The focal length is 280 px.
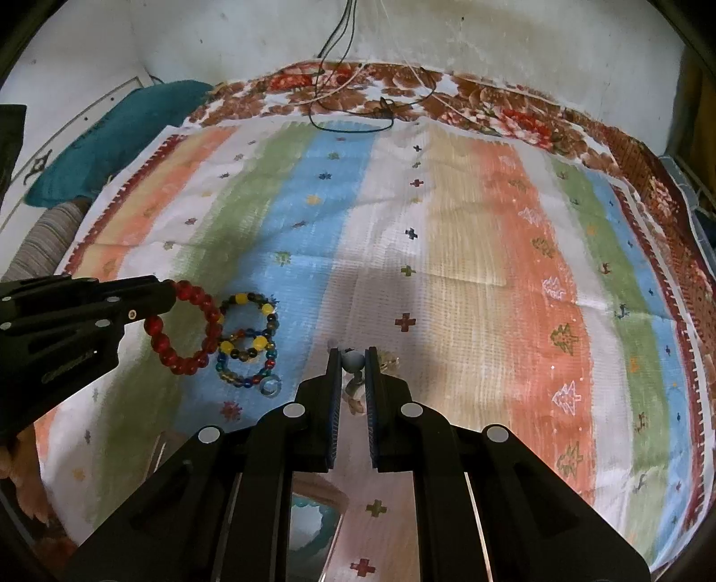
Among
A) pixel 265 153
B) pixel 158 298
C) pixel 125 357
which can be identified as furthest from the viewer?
pixel 265 153

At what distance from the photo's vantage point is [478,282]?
28.2 cm

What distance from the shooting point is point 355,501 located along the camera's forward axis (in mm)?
174

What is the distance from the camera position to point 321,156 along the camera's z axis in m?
0.432

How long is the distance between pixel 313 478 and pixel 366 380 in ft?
0.490

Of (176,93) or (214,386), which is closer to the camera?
(214,386)

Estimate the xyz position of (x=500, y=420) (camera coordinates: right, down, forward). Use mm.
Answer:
(128, 114, 204)

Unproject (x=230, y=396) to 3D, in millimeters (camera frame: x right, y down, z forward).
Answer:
(-117, 97, 224)

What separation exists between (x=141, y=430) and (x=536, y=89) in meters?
1.148

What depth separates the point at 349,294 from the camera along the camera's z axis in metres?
0.279

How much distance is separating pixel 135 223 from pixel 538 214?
69.1cm

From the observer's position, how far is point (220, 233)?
33.9 centimetres

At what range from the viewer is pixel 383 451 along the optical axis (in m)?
0.067

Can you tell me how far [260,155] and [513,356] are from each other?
51.2cm

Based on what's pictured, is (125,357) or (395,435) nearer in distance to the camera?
(395,435)

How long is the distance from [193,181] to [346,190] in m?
0.305

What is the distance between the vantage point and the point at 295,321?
0.869ft

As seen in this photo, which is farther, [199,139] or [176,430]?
[199,139]

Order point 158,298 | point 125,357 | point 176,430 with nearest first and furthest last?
point 158,298 < point 176,430 < point 125,357

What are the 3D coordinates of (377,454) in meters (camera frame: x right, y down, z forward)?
(0.006, 0.045, 0.067)

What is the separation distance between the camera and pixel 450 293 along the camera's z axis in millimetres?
275

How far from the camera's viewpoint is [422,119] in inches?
20.05

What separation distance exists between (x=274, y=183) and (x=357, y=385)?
370 millimetres
